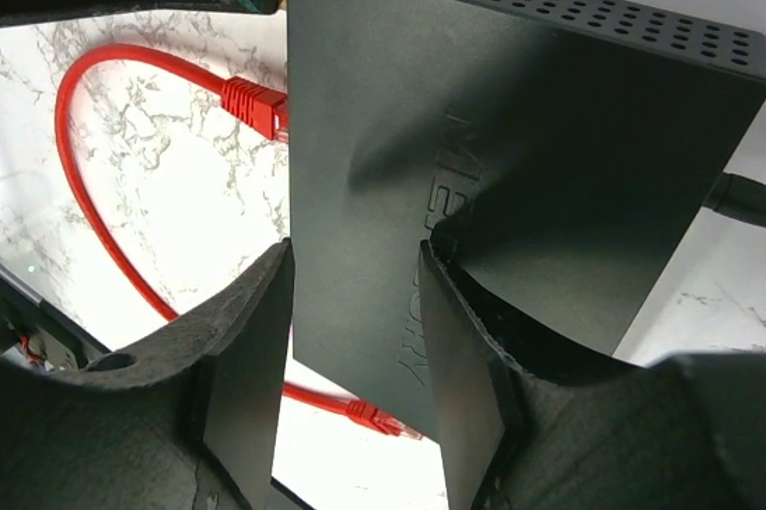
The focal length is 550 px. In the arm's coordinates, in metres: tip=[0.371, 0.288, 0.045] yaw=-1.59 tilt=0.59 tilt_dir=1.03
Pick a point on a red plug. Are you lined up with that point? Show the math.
Red plug: pixel (259, 105)
Going straight down, the gripper lands at: (375, 233)
Gap right in the picture ≈ -0.045 m
Gap up in the picture ≈ 0.025 m
Picture right, in the arm's axes = (cos(yaw), sin(yaw)) = (cos(-1.59), sin(-1.59)) = (-0.019, -1.000)
Picture up, in the arm's axes = (-sin(yaw), cos(yaw)) = (1.000, -0.019)
Move = gap right * picture right + gap up * picture up = -0.045 * (-0.019, -1.000) + 0.025 * (1.000, -0.019) = (0.026, 0.045) m
New position = tip + move = (0.371, 0.288) + (0.026, 0.045) = (0.397, 0.333) m
Length of the move = sqrt(0.026^2 + 0.045^2) = 0.052 m
Lined up (within 0.02 m)? 0.052 >= 0.02, so no
